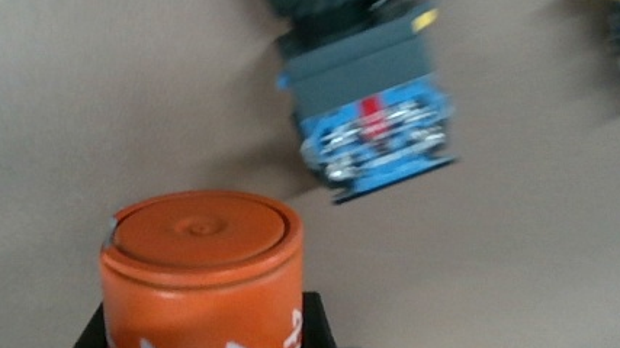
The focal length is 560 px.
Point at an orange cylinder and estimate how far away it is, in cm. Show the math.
Position in the image: (201, 264)
Endpoints: (106, 321), (301, 321)
Apparent size = 301 - 106 = 195 px
True size ≈ 4.2 cm
Depth = focal length * true size / apparent size = 560 * 4.2 / 195 = 12.1 cm
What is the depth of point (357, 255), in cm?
17.6
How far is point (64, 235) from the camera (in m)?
0.17
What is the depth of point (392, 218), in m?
0.17
